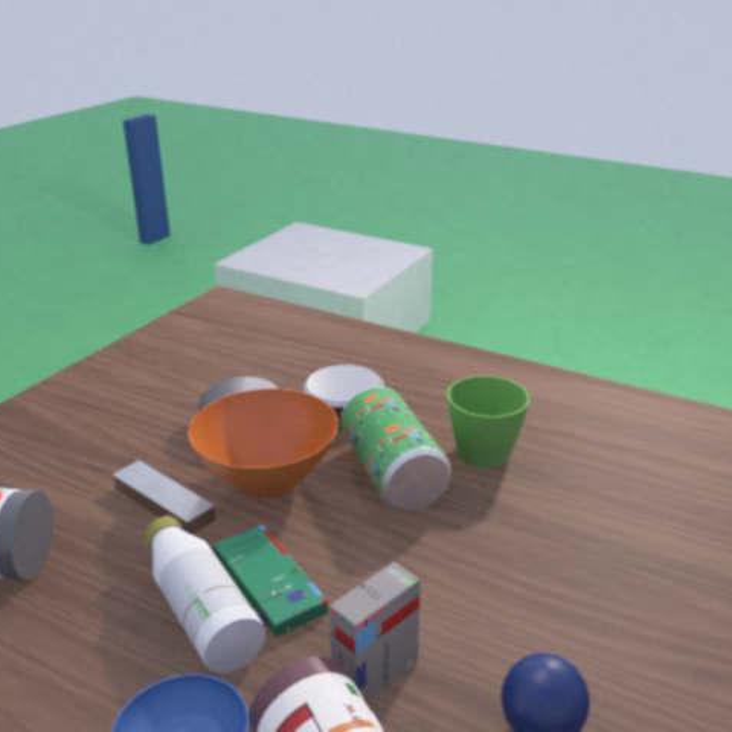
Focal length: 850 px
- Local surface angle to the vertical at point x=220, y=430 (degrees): 32
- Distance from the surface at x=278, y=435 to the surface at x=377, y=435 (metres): 0.114
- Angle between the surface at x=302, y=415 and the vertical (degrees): 29
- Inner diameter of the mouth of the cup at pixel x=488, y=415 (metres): 0.075
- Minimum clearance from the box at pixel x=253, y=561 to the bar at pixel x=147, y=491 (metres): 0.035
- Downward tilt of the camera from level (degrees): 28
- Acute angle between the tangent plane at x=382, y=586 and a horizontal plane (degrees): 0
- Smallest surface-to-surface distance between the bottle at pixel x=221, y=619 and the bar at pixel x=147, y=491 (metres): 0.014
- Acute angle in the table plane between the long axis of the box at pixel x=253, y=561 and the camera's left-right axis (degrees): 57
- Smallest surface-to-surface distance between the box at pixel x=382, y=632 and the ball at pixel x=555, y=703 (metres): 0.069
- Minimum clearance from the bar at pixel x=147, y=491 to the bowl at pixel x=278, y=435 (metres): 0.022
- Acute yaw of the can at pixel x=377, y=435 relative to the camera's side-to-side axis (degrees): 70
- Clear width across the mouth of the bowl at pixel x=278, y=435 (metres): 0.131
